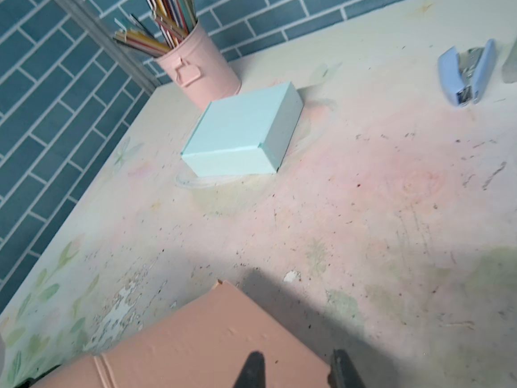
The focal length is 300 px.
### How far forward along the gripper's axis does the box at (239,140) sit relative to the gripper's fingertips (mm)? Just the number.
299

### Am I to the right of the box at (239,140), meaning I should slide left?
Yes

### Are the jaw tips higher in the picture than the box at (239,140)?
No

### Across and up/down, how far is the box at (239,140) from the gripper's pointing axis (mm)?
61 left; 27 down

